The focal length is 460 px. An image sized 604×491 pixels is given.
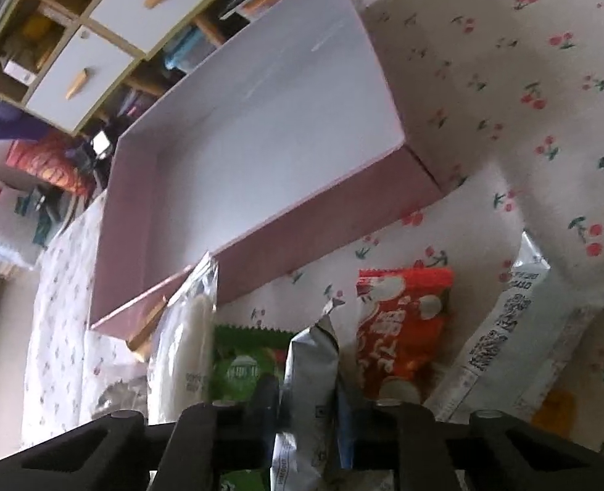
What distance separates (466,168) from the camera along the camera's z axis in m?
0.211

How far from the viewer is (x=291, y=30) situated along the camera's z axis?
332 mm

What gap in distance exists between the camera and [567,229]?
0.167 meters

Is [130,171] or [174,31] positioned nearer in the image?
[130,171]

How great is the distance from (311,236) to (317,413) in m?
0.126

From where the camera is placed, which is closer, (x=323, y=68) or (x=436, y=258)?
(x=436, y=258)

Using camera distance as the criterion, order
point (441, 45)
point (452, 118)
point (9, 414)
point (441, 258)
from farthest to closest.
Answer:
point (9, 414)
point (441, 45)
point (452, 118)
point (441, 258)

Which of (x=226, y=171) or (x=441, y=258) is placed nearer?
(x=441, y=258)

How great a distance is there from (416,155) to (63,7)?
1142 mm

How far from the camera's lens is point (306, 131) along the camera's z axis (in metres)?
0.304

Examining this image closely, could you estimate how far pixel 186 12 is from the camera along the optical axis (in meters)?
1.013

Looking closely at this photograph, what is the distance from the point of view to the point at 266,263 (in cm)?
25.1

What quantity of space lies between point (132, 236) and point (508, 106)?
0.301 metres

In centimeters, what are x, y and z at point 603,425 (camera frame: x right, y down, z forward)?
(10.8, 6.3, 12.9)

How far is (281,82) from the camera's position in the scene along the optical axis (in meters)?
0.346

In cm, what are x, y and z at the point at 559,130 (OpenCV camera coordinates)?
(11.8, -5.5, 18.4)

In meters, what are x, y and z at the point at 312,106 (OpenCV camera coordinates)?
(0.007, -0.096, 0.309)

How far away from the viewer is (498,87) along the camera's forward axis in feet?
0.706

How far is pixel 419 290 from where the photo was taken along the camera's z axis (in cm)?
18.6

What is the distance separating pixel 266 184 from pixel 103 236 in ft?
0.476

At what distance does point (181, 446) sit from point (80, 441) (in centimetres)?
2.0

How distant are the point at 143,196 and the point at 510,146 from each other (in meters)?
0.313

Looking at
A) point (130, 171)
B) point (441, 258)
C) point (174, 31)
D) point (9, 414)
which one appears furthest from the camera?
point (9, 414)
